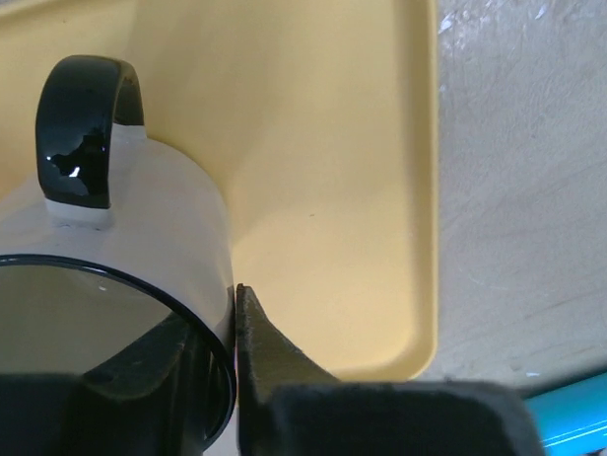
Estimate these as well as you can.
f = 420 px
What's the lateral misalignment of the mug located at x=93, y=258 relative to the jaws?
2.6 cm to the left or so.
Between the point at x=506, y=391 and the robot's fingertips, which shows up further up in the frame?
In the frame, the robot's fingertips appear further up.
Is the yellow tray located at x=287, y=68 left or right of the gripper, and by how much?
Roughly 2.2 cm to the right for the yellow tray.
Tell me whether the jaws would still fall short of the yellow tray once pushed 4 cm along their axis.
Yep.
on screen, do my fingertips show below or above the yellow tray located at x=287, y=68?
In the 2D image, the fingertips are below the yellow tray located at x=287, y=68.
